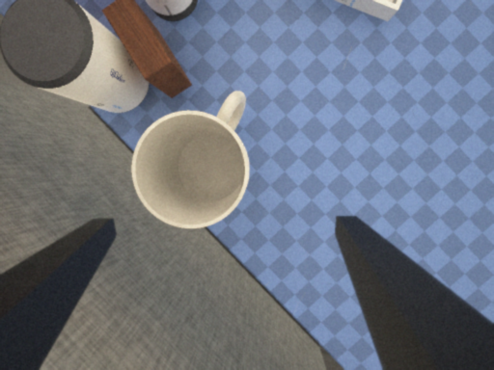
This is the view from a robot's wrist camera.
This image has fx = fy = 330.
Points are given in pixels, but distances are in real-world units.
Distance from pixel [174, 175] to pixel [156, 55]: 0.115m
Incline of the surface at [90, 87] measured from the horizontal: 90 deg
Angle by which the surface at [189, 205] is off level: 86 deg
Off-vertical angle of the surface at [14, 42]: 90 deg
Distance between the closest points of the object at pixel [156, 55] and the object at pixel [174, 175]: 0.040m
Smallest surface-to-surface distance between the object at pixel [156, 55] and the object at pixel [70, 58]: 0.004m
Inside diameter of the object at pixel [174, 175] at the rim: 0.080m
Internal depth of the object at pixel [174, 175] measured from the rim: 0.101m
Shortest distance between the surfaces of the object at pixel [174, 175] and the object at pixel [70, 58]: 0.056m
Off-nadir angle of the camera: 5 deg
